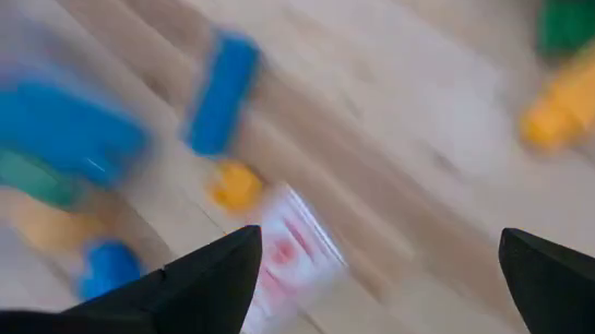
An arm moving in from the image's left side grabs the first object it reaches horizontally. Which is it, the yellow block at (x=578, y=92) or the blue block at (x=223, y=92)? the blue block
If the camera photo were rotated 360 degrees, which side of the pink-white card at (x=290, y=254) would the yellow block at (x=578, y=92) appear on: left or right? right
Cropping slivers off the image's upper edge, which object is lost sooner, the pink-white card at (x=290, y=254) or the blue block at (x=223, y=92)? the blue block
